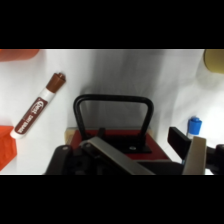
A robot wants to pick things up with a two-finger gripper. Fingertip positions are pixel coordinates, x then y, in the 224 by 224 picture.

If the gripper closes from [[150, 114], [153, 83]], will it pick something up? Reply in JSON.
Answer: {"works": false, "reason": "finger_hits_object"}

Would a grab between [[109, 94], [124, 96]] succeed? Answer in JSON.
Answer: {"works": false, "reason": "too_narrow"}

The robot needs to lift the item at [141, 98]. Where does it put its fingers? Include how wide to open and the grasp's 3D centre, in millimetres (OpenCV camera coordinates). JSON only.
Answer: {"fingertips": [[113, 105], [114, 84]], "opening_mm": 30, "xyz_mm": [2, -27, 176]}

